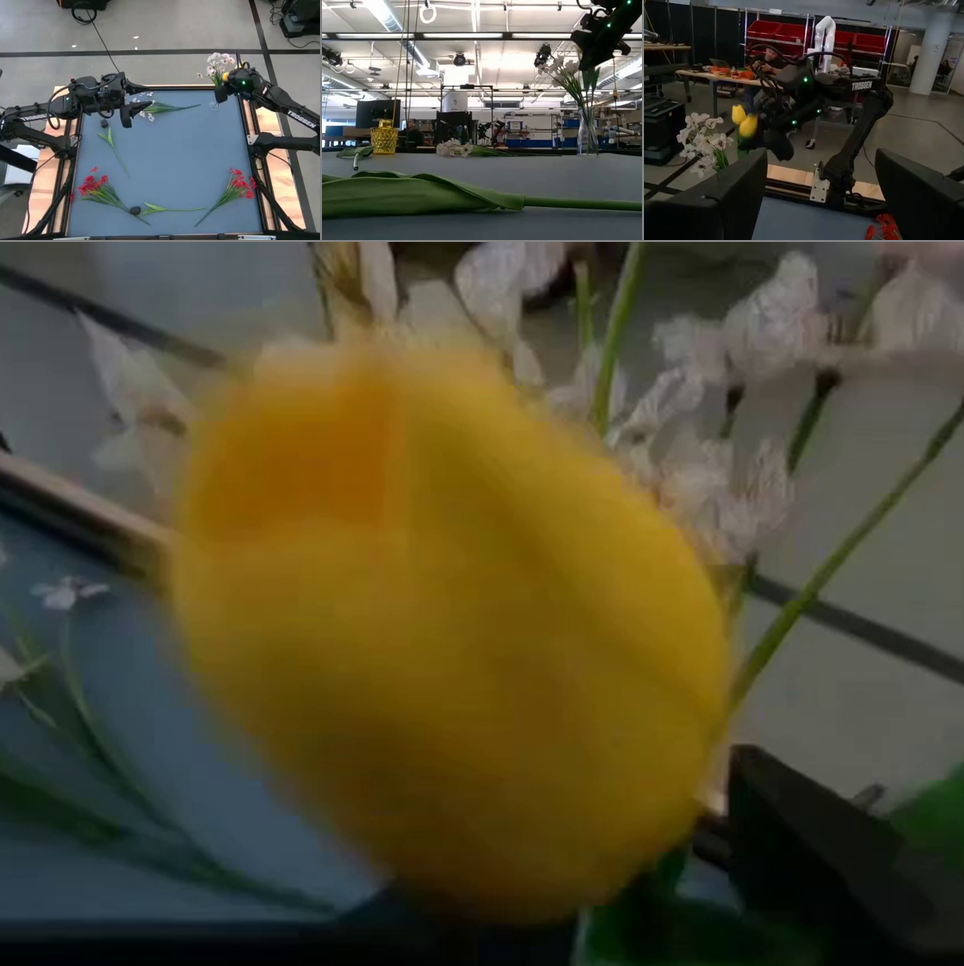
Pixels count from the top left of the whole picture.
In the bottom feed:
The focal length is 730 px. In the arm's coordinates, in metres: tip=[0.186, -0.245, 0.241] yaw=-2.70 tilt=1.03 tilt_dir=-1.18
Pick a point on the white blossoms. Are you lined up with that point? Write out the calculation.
White blossoms: pixel (767, 343)
Where the gripper would land if it went straight down: (661, 773)
Error right in the image: about 0.016 m
Error up in the image: about 0.062 m
Image right, in the arm's axes = (cos(yaw), sin(yaw)) = (cos(-2.70), sin(-2.70)) = (-0.904, -0.427)
Image up, in the arm's axes = (-sin(yaw), cos(yaw)) = (0.427, -0.904)
Move = error right * image right + error up * image up = 0.016 * (-0.904, -0.427) + 0.062 * (0.427, -0.904) = (0.012, -0.063) m
Goal = tip + move = (0.186, -0.245) + (0.012, -0.063) = (0.198, -0.308) m
Length of the move = sqrt(0.012^2 + (-0.063)^2) = 0.064 m
Lined up (within 0.02 m)? 0.064 >= 0.02, so no
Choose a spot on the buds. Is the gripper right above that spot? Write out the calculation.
Buds: pixel (453, 625)
Where the gripper would land if it went straight down: (661, 773)
Error right in the image: about -0.026 m
Error up in the image: about -0.013 m, after correcting for the viewing angle (in raw pixels, the point is above the landing spot)
Image right, in the arm's axes = (cos(yaw), sin(yaw)) = (cos(-2.70), sin(-2.70)) = (-0.904, -0.427)
Image up, in the arm's axes = (-sin(yaw), cos(yaw)) = (0.427, -0.904)
Move = error right * image right + error up * image up = -0.026 * (-0.904, -0.427) + (-0.013) * (0.427, -0.904) = (0.018, 0.023) m
Goal = tip + move = (0.186, -0.245) + (0.018, 0.023) = (0.204, -0.222) m
Length of the move = sqrt(0.018^2 + 0.023^2) = 0.029 m
Lined up (within 0.02 m)? 0.029 >= 0.02, so no
